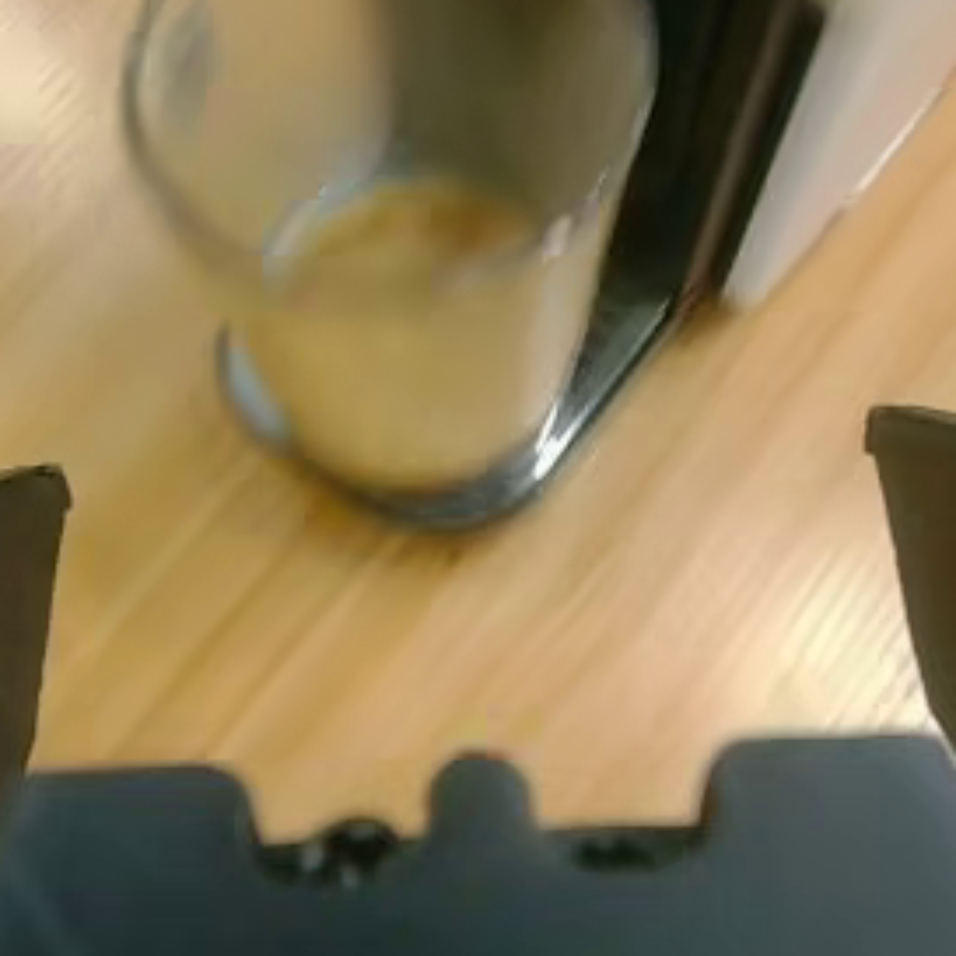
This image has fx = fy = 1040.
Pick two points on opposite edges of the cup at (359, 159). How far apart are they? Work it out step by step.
Physical size: about 7.1 cm
Opposite edges: (124, 93), (606, 229)
Size in the image = sqrt((606 - 124)^2 + (229 - 93)^2) = 501 px
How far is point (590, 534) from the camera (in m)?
0.236
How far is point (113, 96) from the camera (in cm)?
27.6
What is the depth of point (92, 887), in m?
0.054
